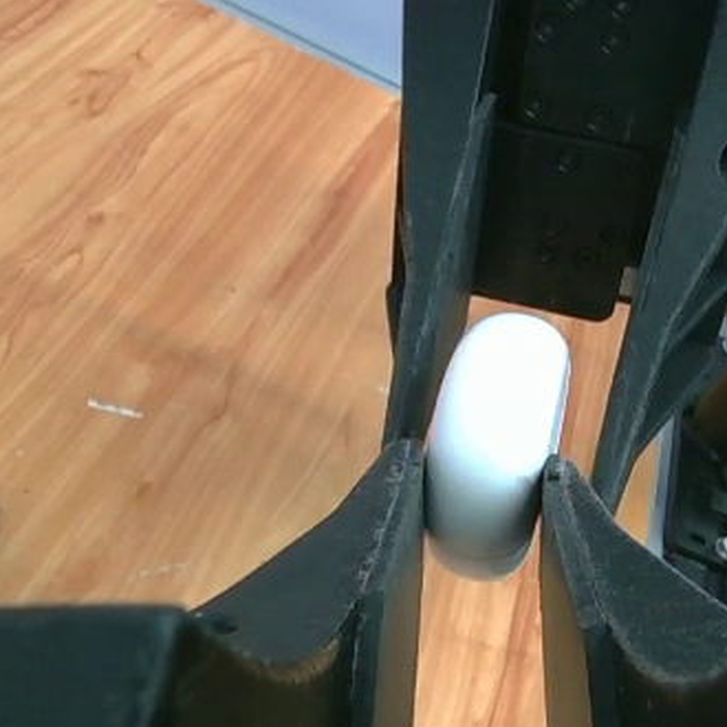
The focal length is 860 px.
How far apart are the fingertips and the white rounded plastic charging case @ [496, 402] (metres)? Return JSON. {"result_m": 0.015}
